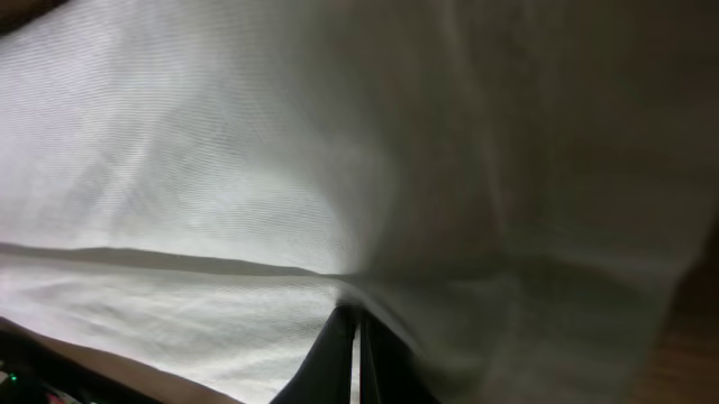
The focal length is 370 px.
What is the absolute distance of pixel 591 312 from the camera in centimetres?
7.1

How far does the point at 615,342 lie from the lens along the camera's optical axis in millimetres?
73

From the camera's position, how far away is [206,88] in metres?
0.070

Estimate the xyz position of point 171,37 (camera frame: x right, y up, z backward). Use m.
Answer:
(-0.033, 0.029, -0.065)

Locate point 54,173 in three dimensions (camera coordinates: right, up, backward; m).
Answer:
(-0.093, 0.008, -0.111)

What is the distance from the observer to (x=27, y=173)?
11.6cm

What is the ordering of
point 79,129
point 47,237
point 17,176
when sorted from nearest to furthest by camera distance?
point 79,129, point 17,176, point 47,237

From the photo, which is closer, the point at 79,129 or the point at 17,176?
the point at 79,129

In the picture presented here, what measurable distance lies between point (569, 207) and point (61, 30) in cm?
10.2

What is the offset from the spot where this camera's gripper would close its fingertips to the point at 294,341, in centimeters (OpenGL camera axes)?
(-1.9, -1.0, -2.0)

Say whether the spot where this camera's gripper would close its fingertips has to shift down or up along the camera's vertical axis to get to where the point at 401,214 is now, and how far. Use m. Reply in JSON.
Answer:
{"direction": "up", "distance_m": 0.032}

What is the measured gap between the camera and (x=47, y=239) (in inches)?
5.61

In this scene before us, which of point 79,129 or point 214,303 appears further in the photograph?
point 214,303

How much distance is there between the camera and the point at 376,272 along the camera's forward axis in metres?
0.086

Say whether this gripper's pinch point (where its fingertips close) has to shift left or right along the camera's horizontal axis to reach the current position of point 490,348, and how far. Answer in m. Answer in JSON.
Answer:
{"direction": "right", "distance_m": 0.033}

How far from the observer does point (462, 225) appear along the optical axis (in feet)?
0.228

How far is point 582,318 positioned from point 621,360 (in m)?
0.014

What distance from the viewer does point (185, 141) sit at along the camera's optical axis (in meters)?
0.082

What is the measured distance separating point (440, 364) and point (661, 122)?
0.077 m

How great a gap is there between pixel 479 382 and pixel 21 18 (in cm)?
13.6

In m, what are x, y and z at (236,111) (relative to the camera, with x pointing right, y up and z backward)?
(-0.024, 0.018, -0.072)

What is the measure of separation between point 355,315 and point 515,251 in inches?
1.84

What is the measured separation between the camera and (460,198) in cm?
6.6

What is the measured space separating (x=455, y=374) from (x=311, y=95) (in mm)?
83

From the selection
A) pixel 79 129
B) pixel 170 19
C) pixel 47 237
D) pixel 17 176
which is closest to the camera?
pixel 170 19

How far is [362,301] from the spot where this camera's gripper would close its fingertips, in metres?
0.009

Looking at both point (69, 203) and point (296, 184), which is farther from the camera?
point (69, 203)
